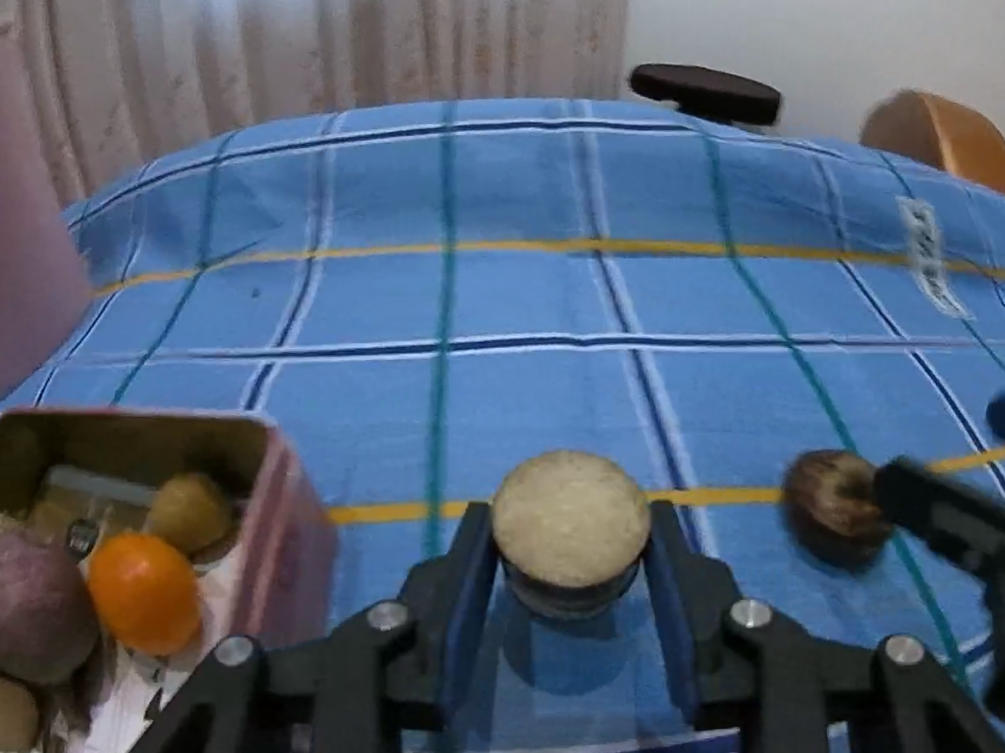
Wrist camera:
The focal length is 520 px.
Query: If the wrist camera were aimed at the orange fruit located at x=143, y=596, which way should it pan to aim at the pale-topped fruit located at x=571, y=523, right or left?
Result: Right
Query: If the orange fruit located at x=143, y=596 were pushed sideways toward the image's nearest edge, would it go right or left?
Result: Left
